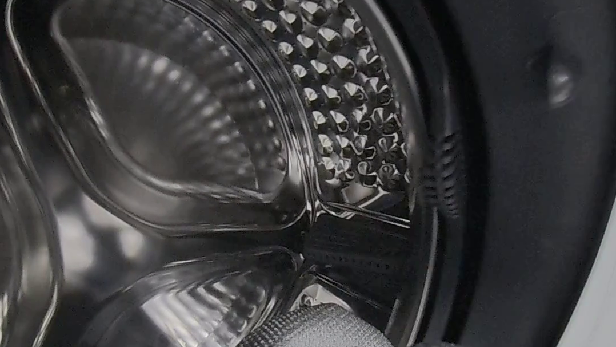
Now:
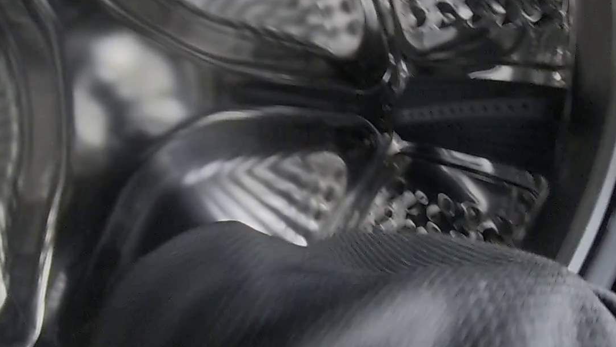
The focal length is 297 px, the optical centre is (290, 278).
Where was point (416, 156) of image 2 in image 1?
[319, 275]
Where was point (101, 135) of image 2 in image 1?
[82, 267]
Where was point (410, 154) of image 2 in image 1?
[315, 273]
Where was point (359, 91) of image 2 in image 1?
[279, 227]
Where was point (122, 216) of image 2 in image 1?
[93, 329]
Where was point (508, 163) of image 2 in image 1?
[381, 296]
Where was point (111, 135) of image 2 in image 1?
[89, 267]
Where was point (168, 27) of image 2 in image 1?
[133, 197]
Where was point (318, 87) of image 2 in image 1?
[246, 227]
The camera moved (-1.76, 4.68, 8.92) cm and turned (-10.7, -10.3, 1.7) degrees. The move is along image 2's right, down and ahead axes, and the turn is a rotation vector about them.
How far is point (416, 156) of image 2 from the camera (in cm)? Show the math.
Same point in image 1: (319, 275)
Lens distortion: too large to triangulate
Depth ≈ 26.9 cm
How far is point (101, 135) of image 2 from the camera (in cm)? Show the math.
Same point in image 1: (82, 267)
Lens distortion: too large to triangulate
Depth ≈ 15.4 cm
